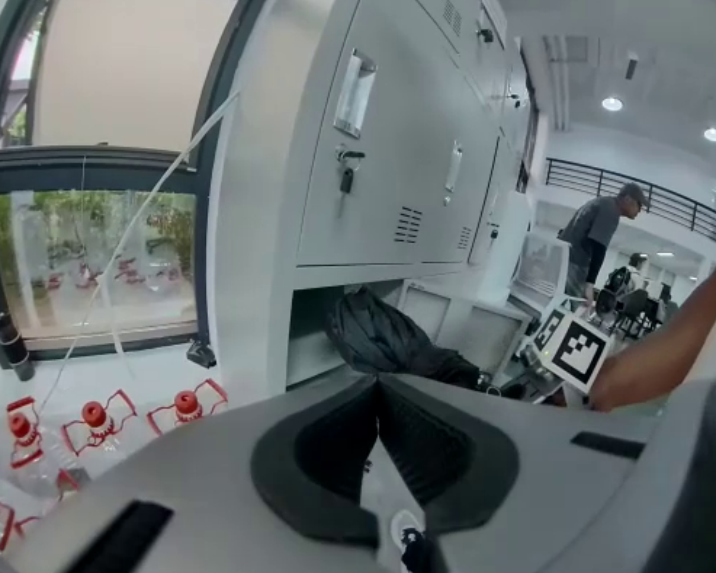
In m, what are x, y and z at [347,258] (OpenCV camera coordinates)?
(-0.015, -0.041, 0.311)

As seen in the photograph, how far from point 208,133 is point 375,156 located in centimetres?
71.8

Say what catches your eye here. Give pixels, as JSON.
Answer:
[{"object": "person", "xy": [600, 230]}]

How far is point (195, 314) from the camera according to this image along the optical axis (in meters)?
0.866

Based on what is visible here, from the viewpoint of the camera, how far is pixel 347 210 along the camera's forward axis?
0.278 m

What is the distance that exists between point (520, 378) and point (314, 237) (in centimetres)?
33.3

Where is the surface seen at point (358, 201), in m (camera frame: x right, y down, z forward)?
(-0.001, -0.115, 0.283)

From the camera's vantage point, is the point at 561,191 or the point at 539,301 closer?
the point at 539,301

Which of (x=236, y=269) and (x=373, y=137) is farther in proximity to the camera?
(x=236, y=269)

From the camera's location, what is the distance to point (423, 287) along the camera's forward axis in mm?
430

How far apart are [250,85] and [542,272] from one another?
165.1 centimetres

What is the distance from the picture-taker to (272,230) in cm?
23.4

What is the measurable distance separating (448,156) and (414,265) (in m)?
0.239

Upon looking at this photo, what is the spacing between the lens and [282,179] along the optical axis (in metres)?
0.211

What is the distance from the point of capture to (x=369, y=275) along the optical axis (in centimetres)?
35.7

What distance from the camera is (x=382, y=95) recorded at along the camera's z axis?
0.763 feet

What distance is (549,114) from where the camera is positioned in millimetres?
3460

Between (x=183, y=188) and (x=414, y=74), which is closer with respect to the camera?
(x=414, y=74)
